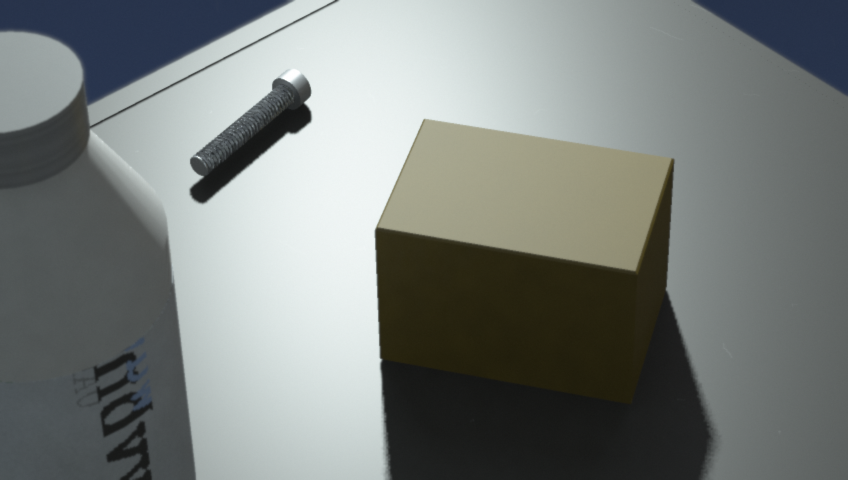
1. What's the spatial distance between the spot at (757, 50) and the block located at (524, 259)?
5.7 inches.
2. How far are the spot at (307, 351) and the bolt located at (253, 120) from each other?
3.1 inches.
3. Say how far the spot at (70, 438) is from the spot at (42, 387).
0.6 inches.
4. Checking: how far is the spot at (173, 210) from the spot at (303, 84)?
2.0 inches.
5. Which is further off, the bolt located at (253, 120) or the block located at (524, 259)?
The bolt.
